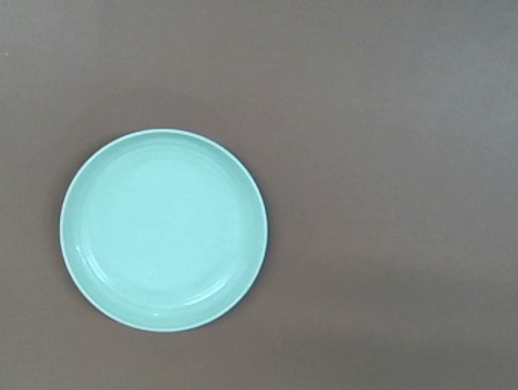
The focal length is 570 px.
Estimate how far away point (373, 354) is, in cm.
58.7
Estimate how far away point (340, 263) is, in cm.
57.0
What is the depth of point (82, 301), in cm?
58.0
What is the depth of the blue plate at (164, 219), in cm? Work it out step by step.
Physical size: about 19.8 cm
Edges: (60, 230), (267, 230)
Apparent size = 267 - 60 = 207 px
Distance from the camera = focal length * physical size / apparent size = 570 * 19.8 / 207 = 54.5 cm
